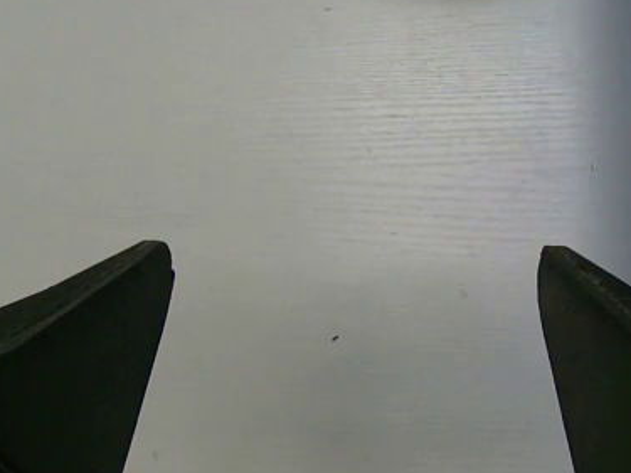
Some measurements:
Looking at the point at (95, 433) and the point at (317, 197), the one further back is the point at (317, 197).
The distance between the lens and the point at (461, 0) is 14.1 inches.
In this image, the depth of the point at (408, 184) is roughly 14.1 inches.
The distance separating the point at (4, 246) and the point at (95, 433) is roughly 12.2 inches.
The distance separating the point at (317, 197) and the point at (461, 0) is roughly 5.4 inches.
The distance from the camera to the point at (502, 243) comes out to 13.7 inches.
